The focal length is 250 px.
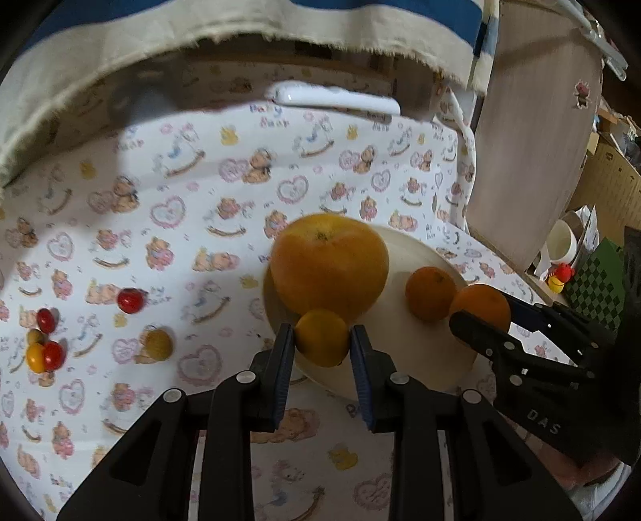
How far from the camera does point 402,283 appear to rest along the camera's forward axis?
0.240m

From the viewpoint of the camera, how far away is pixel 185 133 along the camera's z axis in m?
0.160

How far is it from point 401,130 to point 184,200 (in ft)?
0.878

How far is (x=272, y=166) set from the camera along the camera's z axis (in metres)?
0.226

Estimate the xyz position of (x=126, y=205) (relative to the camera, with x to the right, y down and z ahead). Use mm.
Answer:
(-175, -56, 168)

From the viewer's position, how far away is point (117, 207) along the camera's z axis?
0.164 metres

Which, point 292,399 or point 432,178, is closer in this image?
point 292,399

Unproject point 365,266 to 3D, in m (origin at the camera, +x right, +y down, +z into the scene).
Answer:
(0.028, -0.001, 0.151)

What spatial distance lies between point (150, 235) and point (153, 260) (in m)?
0.026

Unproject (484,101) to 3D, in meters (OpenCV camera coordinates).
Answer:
(0.285, -0.286, 0.278)

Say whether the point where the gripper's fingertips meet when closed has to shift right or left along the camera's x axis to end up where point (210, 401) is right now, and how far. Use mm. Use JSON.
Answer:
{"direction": "left", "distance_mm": 36}

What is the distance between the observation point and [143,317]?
0.574ft

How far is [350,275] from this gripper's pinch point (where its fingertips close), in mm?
39

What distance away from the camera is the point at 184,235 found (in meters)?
0.220

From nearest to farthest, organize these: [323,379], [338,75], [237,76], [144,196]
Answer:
[323,379]
[144,196]
[237,76]
[338,75]

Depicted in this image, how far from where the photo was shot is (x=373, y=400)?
68 millimetres

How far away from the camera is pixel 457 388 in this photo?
0.162 m

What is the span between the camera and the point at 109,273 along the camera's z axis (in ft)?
0.606

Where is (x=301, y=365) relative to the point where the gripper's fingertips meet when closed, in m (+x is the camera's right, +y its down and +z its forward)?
(-0.011, 0.026, 0.014)

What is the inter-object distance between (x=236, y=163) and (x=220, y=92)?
0.391 feet

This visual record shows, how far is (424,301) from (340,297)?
89 mm

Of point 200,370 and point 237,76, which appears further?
point 237,76

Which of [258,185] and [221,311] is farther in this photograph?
[258,185]

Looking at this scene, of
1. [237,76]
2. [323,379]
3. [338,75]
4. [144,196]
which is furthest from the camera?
[338,75]

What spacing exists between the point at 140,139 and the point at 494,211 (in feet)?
1.620

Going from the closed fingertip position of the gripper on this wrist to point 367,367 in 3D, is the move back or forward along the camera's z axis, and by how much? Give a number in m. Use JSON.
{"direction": "back", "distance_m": 0.047}

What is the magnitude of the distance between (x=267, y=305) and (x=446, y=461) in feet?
0.583
